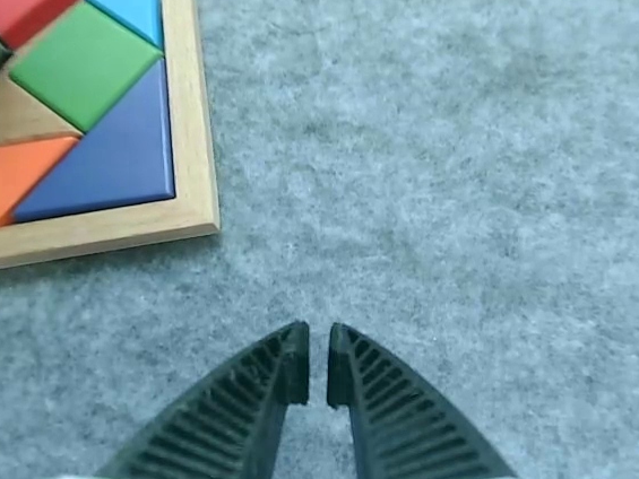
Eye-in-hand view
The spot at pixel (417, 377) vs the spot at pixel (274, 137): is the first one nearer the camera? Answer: Yes.
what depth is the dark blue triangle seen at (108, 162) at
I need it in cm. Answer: 15.9
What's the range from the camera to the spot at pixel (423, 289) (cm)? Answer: 15.2
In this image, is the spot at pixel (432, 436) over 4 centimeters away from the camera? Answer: Yes.
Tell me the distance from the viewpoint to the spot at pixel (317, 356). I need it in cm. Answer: 14.8
